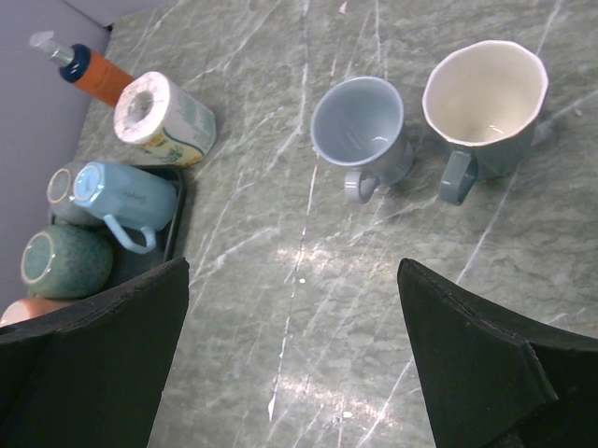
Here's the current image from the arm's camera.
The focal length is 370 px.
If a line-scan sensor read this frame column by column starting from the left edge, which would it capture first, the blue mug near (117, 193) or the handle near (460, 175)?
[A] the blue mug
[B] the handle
A
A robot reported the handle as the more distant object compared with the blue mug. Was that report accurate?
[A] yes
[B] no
B
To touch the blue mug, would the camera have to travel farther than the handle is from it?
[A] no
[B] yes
B
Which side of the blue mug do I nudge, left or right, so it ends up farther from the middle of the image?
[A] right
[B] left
A
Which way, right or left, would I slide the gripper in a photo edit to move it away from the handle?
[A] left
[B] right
A
